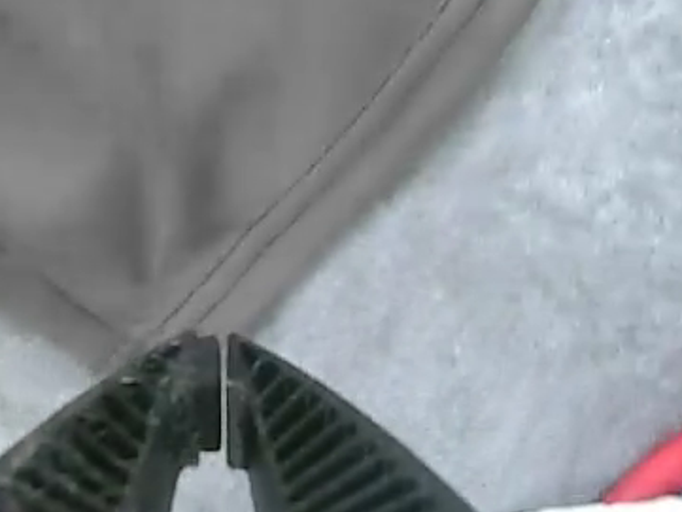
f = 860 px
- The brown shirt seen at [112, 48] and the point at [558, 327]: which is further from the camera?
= point at [558, 327]
